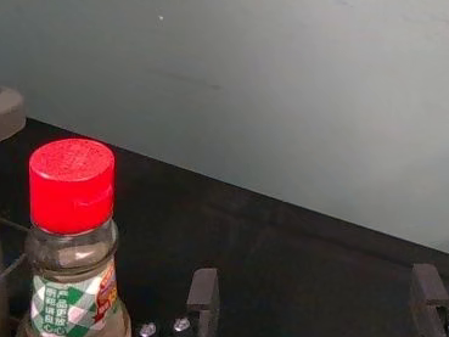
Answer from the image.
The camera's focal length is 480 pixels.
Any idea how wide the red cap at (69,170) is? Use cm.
The red cap at (69,170) is roughly 2.7 centimetres across.

